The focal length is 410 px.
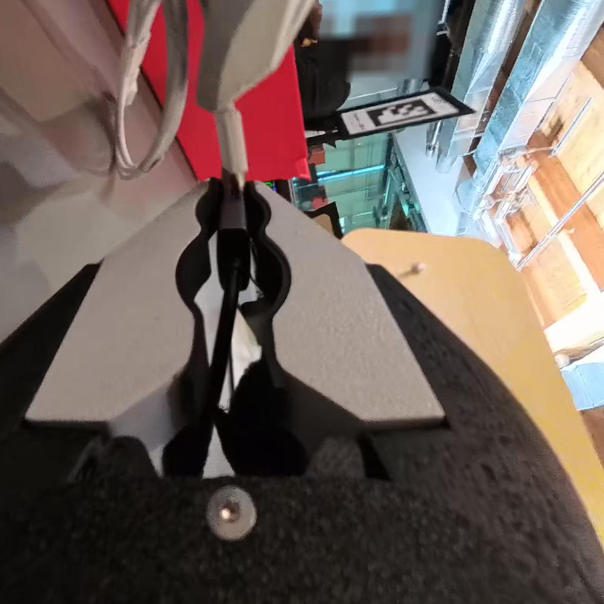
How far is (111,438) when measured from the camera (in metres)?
0.063

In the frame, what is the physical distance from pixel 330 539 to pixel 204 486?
1.6 centimetres

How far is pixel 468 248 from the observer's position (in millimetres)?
486

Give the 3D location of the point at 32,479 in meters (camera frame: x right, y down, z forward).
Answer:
(-0.037, 0.023, 0.056)

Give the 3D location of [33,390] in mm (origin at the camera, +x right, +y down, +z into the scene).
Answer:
(-45, 14, 65)

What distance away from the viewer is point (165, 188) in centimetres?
26.8

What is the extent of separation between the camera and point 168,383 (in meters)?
0.069

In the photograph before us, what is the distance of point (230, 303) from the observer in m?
0.110

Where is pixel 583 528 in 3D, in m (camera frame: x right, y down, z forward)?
(0.033, 0.026, 0.064)

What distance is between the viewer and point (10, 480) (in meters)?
0.056

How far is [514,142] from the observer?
13.969 feet

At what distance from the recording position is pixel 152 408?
0.222 ft

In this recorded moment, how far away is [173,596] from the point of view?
48mm
